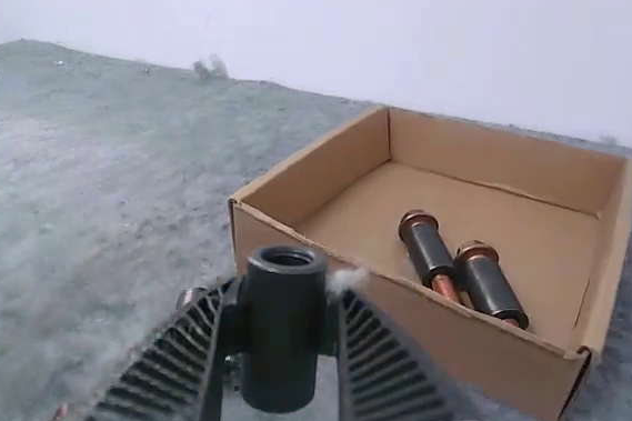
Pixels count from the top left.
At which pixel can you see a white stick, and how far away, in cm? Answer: I can't spot any white stick.
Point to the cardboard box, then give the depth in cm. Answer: (317, 180), 27.5 cm
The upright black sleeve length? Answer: About 3.7 cm.
